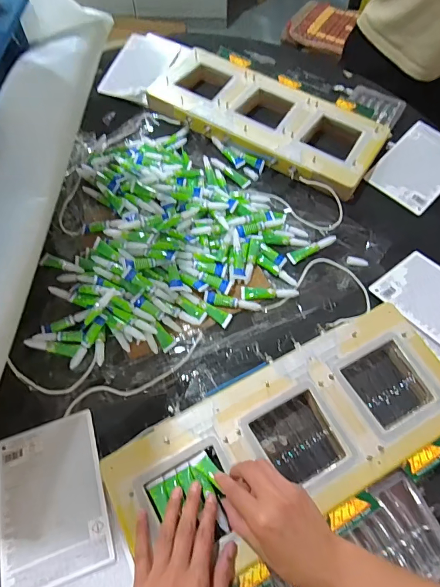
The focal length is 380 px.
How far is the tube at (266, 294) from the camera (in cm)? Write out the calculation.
Opposite edges: (240, 293), (298, 295)
True span ~ 8.5 cm
Span in the image = sqrt((298 - 240)**2 + (295 - 293)**2) = 58 px
Depth = focal length * true span / span in the image = 380 * 8.5 / 58 = 55.7 cm
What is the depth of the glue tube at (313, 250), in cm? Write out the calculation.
Opposite edges: (287, 259), (336, 239)
True span ~ 8.3 cm
Span in the image = sqrt((336 - 287)**2 + (259 - 239)**2) = 53 px
Depth = focal length * true span / span in the image = 380 * 8.3 / 53 = 59.5 cm
